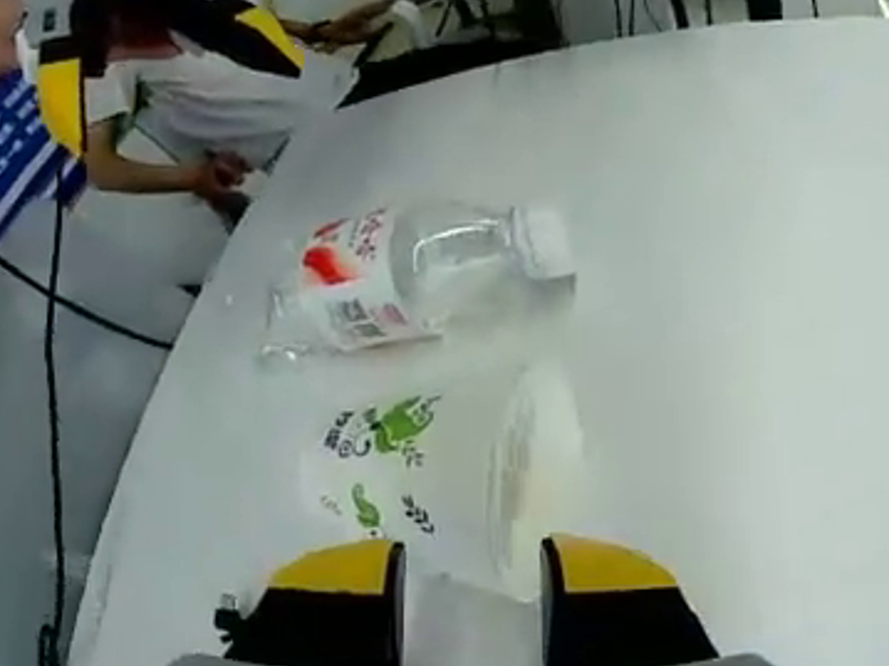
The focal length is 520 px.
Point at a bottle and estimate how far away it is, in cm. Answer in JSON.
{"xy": [387, 273], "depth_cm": 20.6}
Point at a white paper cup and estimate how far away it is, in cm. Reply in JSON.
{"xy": [464, 471], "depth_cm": 12.9}
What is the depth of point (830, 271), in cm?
17.6
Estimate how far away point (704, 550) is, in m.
0.142
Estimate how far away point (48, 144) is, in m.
1.135
